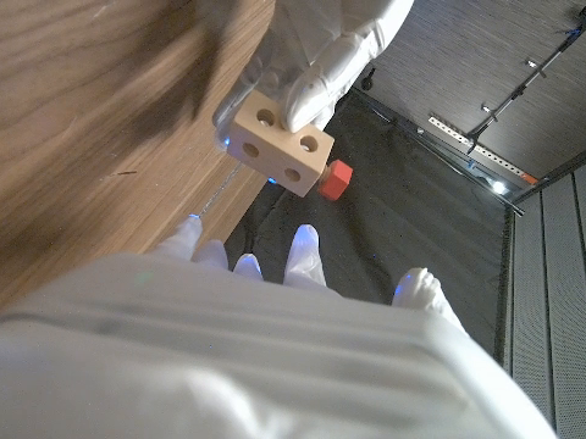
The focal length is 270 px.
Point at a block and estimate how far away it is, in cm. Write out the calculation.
Pixel: (281, 145)
Endpoints: (235, 117), (320, 171)
Size in pixels = √((320 − 235)² + (171 − 117)²) = 101 px
True size ≈ 6.0 cm
Depth = focal length × true size / size in pixels = 270 × 6.0 / 101 = 16.0 cm
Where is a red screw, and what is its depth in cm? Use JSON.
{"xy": [336, 179], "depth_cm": 18.3}
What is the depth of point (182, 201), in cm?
34.8
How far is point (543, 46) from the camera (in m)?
1.48
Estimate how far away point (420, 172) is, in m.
1.00
